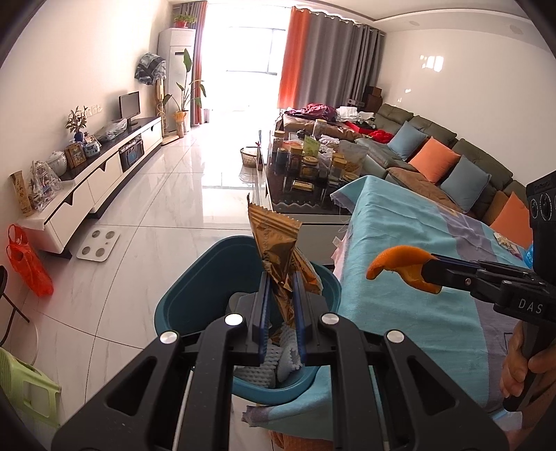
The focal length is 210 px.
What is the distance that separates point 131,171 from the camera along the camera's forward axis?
1.652m

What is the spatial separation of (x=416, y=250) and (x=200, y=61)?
12.191 ft

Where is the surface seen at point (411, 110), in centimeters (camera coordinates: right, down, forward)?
(182.2, -158.1, 226.8)

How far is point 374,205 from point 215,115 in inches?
160.03

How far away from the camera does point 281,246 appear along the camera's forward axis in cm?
12.1

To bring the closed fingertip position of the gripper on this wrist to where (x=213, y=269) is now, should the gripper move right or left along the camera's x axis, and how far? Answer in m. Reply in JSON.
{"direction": "left", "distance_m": 0.095}

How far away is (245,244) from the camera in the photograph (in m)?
0.312

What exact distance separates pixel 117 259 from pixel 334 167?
130.0 cm

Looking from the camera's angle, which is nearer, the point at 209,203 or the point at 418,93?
the point at 209,203

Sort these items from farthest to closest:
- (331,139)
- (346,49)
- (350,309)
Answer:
(346,49), (331,139), (350,309)

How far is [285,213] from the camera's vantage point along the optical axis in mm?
830

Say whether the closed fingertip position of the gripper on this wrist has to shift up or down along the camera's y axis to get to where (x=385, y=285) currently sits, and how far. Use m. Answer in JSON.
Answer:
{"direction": "down", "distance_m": 0.033}

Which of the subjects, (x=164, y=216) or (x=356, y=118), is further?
(x=356, y=118)

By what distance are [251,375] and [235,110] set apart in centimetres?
422.7

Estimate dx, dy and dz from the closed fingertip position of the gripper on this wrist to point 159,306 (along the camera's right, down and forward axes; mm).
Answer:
(-135, 57, 68)

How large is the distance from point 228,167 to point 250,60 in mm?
2591

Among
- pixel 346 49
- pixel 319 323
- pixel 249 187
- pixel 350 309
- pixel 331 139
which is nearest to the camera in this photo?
pixel 319 323

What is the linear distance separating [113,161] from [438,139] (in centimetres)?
301.8

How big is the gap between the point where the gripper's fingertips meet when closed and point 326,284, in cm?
17.0

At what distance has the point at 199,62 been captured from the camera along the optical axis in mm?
2449

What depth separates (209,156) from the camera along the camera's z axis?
220.6 centimetres

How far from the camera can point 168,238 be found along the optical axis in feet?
3.879

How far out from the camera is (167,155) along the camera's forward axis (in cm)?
213.8

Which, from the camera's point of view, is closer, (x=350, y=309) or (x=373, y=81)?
(x=350, y=309)

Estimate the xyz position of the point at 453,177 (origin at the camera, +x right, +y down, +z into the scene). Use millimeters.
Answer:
(1423, -380, 1303)

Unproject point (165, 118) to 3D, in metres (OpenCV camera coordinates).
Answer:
(-1.623, -1.482, 2.431)

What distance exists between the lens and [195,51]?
7.461 ft
